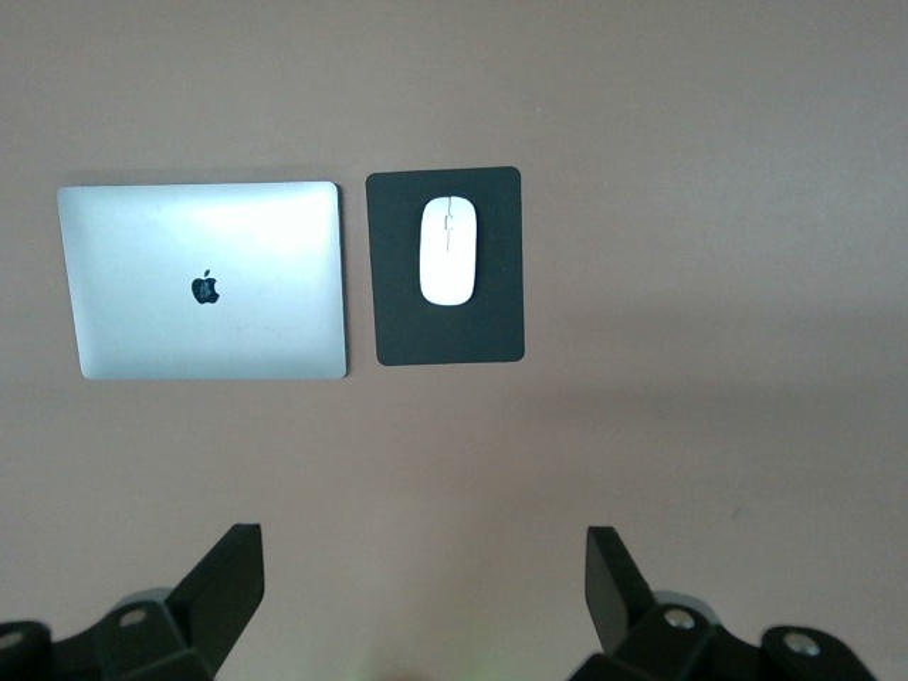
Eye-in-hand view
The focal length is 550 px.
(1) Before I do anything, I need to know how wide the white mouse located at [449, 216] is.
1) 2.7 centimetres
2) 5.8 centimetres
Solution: 2)
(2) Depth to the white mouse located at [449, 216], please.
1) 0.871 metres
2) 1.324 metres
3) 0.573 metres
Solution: 3)
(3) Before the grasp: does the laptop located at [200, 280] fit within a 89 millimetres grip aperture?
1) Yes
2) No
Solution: 2)
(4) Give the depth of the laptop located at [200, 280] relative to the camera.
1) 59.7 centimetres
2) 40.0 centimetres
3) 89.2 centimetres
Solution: 1)
